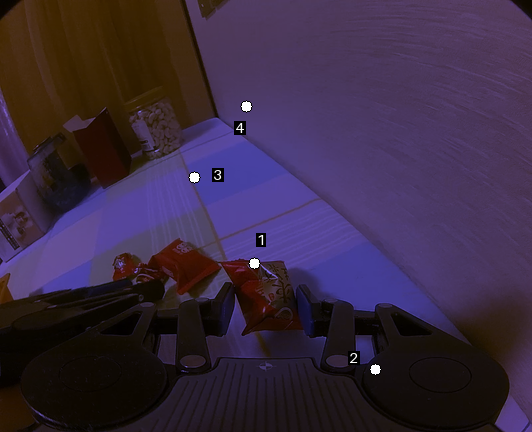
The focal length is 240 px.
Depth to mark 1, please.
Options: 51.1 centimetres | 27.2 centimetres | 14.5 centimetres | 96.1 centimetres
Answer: 14.5 centimetres
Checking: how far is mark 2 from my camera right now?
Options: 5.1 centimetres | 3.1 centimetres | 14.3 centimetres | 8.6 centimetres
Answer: 5.1 centimetres
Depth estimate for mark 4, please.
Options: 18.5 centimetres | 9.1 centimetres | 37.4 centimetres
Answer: 37.4 centimetres
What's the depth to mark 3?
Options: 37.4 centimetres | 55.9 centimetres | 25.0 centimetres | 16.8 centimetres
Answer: 37.4 centimetres
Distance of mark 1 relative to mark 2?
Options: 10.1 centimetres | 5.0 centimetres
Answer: 10.1 centimetres
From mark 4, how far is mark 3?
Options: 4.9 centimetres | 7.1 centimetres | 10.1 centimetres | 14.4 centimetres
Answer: 14.4 centimetres
